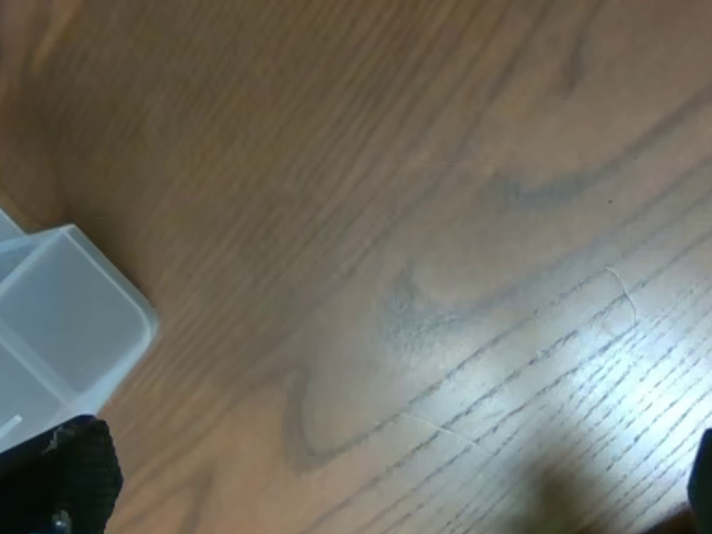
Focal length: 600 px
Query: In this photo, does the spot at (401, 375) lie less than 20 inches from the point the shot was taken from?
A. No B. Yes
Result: B
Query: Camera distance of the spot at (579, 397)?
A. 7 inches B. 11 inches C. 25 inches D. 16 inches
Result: B
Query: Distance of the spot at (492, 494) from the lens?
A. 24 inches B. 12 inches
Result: B
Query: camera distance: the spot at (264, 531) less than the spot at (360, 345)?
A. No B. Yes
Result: A
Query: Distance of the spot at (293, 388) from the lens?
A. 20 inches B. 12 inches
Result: B
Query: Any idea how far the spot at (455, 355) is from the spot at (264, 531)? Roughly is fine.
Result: 6 inches
